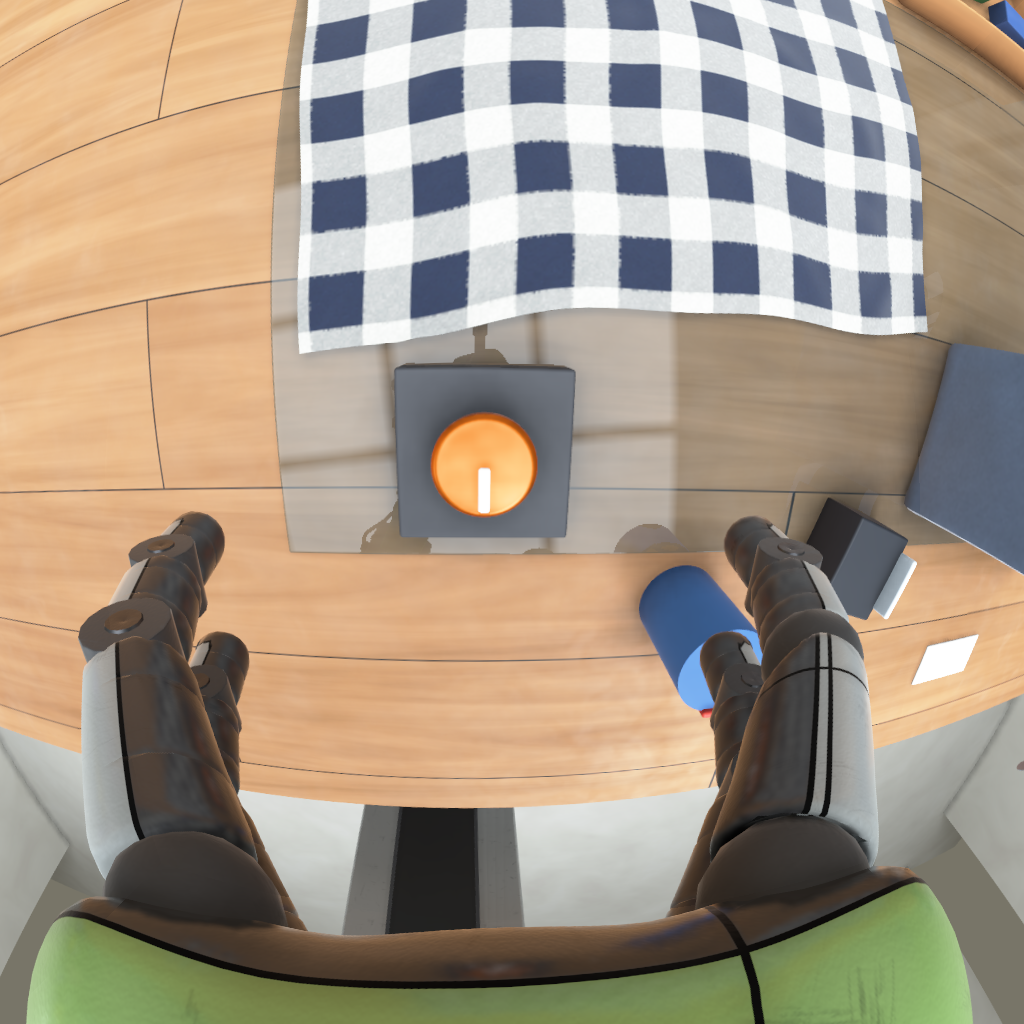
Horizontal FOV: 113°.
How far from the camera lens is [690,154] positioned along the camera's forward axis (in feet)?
0.82

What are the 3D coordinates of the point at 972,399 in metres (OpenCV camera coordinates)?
(0.343, -0.084, 0.273)

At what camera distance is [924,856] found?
6.939 ft

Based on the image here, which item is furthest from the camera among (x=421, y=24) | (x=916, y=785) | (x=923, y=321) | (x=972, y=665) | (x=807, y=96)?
(x=916, y=785)

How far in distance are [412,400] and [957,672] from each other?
642 millimetres

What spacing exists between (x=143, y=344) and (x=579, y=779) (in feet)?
1.58

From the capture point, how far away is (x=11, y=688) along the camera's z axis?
1.184 feet

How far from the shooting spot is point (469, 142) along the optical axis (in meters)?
0.24

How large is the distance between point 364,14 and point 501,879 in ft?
3.33

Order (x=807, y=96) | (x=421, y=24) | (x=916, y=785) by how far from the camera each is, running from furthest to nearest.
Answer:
1. (x=916, y=785)
2. (x=807, y=96)
3. (x=421, y=24)

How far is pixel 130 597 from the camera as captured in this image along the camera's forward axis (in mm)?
74

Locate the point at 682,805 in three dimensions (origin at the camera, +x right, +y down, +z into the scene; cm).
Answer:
(58.2, 100.3, 151.4)

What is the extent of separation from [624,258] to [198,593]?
0.28 metres

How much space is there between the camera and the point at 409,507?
0.976 ft

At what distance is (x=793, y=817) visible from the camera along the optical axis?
4.2 cm

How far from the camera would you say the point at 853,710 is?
54 mm

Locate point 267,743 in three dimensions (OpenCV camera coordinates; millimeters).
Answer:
(-212, 200, 384)

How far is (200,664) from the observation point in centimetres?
11.6

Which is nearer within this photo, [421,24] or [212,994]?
[212,994]

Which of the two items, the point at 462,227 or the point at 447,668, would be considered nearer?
the point at 462,227

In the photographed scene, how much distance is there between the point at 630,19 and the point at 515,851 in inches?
40.27

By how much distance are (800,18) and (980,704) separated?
0.78 m
